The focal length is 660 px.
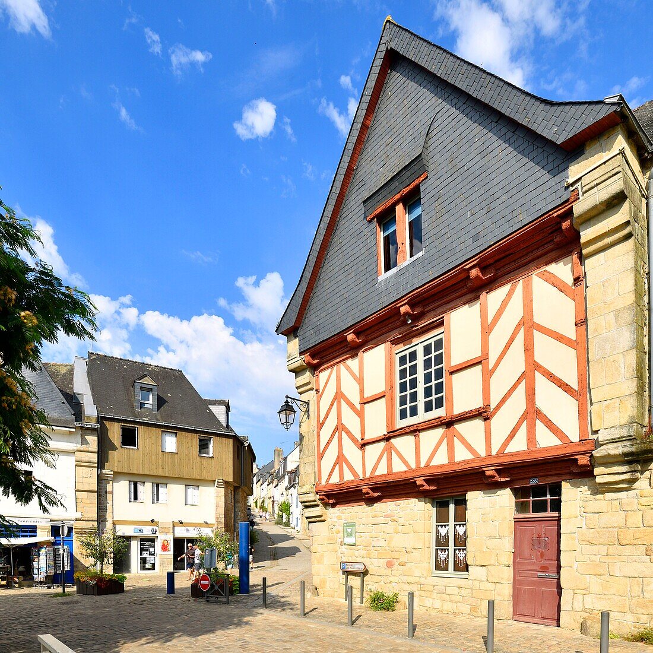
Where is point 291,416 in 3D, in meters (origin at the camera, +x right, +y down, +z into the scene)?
(-0.77, 1.96, 14.37)

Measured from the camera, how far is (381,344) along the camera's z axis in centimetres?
1276

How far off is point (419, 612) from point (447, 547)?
1.15 metres

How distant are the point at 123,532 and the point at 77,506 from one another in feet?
8.29

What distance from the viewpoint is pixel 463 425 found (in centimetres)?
1057

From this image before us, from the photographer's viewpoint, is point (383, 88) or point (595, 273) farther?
point (383, 88)

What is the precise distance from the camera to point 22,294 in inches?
294

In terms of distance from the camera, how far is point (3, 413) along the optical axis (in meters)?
6.96

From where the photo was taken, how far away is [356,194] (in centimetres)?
1411

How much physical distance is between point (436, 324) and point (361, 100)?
5447mm

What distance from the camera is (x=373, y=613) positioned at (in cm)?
1134

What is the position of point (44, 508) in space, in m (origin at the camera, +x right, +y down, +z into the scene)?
(-3.67, 2.37, 8.58)

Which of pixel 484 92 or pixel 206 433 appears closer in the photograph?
pixel 484 92

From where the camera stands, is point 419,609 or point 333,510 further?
point 333,510

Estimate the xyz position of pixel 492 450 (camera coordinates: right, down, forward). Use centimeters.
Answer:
(250, 187, 993)

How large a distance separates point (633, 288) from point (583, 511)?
292 cm

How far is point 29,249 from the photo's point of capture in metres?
7.35

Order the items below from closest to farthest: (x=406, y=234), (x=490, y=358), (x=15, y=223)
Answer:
(x=15, y=223)
(x=490, y=358)
(x=406, y=234)

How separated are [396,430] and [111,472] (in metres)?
17.4

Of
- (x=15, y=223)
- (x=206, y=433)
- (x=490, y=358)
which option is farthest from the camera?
(x=206, y=433)

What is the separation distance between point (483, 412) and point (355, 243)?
16.9 feet

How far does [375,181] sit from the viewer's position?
1342 centimetres

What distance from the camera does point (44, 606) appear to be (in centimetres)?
1491
